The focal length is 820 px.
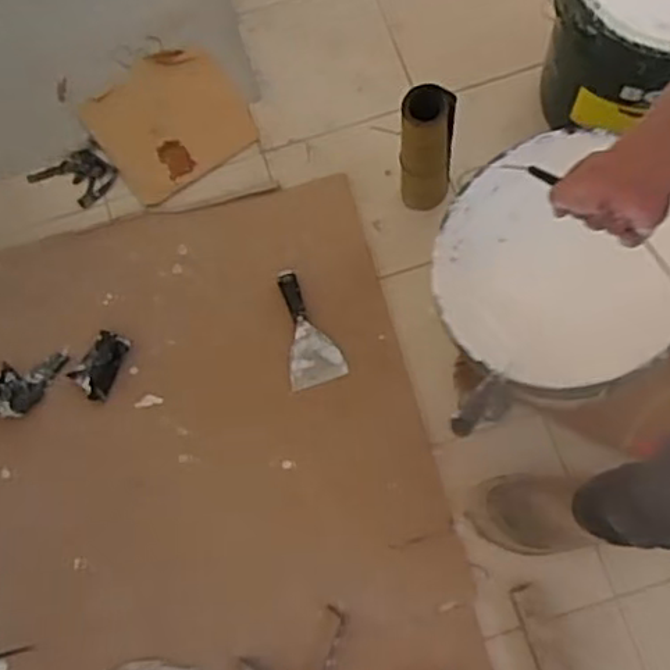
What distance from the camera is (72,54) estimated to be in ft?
5.473

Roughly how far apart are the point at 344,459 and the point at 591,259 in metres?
0.591

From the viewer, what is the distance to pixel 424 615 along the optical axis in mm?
1325

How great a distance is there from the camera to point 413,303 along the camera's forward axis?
1458mm

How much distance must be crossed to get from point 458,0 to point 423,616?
46.29 inches

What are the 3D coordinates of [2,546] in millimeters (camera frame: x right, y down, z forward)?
(-566, 361, 1380)

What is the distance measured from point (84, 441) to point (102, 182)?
0.513m

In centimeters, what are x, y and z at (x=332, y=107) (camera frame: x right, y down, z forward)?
(-0.5, -44.2, 160.1)

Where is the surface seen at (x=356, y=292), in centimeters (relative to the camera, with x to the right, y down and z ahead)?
(3.8, -7.6, 147.3)

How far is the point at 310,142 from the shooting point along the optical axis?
1.587 metres

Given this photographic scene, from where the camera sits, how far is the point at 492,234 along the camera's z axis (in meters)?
1.030

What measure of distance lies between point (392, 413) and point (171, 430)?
385 mm

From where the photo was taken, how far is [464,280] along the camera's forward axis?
3.301ft

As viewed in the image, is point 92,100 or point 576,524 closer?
point 576,524

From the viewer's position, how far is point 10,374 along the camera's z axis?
1451mm

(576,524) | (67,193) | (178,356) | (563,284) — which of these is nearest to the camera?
(563,284)

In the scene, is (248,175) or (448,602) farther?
(248,175)

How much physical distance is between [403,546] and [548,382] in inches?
21.07

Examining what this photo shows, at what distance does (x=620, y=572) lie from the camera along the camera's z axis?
1348mm

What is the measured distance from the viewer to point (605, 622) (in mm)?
1335

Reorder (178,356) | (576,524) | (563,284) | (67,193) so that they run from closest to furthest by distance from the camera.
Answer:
(563,284) < (576,524) < (178,356) < (67,193)

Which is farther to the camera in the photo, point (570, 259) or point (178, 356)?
point (178, 356)

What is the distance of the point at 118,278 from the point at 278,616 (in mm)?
661
